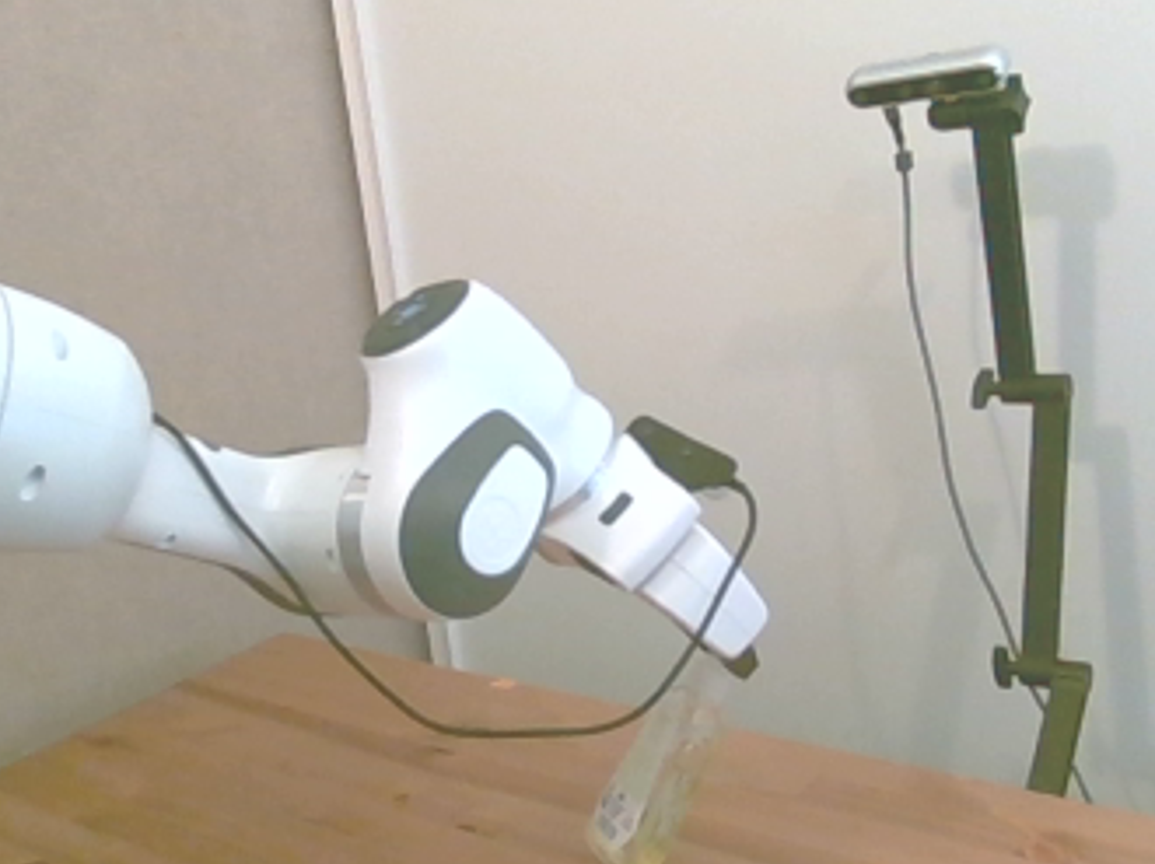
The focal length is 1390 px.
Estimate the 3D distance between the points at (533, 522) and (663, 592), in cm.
9.1
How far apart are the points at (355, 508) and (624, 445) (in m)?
0.17
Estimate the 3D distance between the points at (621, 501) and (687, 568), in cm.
5.1
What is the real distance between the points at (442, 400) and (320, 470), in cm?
9.0
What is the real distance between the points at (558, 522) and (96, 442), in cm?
30.1
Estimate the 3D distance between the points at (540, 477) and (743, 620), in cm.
14.9
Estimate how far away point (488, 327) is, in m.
0.72
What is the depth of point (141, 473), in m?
0.58
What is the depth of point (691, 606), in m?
0.76
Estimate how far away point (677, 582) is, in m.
0.76
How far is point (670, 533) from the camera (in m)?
0.75
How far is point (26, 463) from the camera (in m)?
0.54
